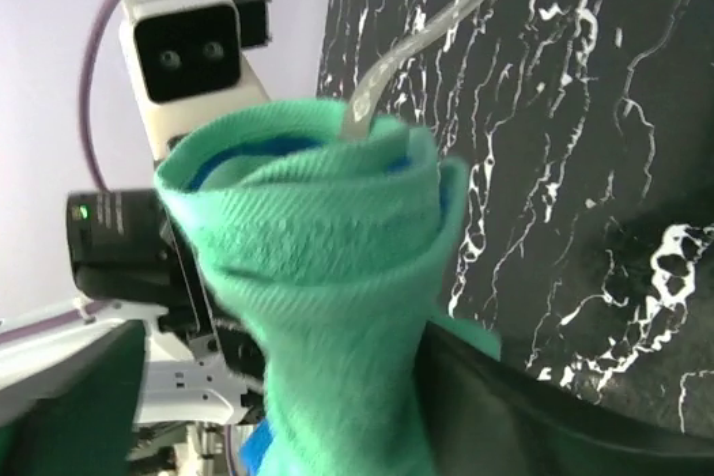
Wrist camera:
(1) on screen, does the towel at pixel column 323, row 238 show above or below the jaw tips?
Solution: In the 2D image, the towel at pixel column 323, row 238 is above the jaw tips.
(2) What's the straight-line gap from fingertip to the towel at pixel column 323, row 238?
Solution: About 2.1 in straight-line.
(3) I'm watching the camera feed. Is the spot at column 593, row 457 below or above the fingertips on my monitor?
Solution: The spot at column 593, row 457 appears below the fingertips in the picture.
